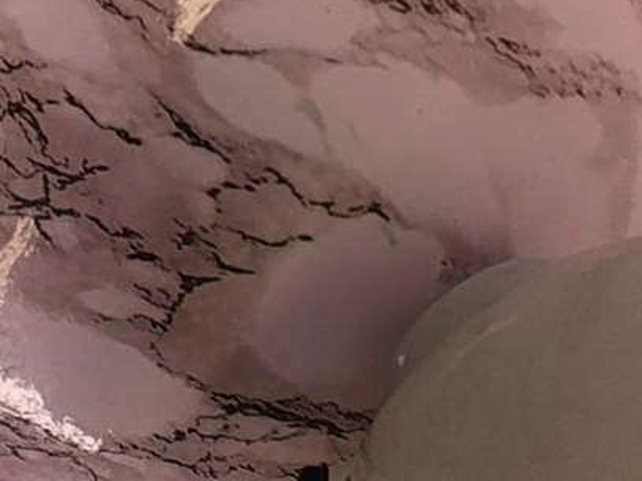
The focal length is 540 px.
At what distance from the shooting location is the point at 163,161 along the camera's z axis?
9.4 centimetres

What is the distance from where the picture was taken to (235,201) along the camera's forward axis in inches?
3.94

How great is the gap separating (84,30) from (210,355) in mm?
66

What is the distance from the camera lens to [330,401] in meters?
0.119

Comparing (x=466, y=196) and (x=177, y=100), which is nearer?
(x=177, y=100)

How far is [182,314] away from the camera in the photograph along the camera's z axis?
10.2 cm

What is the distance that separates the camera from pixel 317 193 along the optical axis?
0.344 feet

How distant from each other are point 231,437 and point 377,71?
3.26 inches

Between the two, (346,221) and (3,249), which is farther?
(346,221)

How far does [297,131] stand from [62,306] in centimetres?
5.5

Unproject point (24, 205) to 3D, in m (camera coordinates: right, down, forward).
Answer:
(-0.053, -0.006, 0.087)

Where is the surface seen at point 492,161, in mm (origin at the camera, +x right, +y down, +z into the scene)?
(38, -17, 117)

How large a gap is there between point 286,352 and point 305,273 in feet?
0.058

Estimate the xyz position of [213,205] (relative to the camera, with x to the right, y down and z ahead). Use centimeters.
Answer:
(-2.0, -0.6, 9.9)

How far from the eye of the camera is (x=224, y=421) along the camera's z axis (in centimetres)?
11.2

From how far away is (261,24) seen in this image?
0.093 metres

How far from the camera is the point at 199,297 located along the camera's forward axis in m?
0.103

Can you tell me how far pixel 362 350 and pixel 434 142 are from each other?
48 mm

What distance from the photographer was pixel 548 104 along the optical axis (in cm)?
11.8

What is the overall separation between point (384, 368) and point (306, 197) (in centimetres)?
4.5
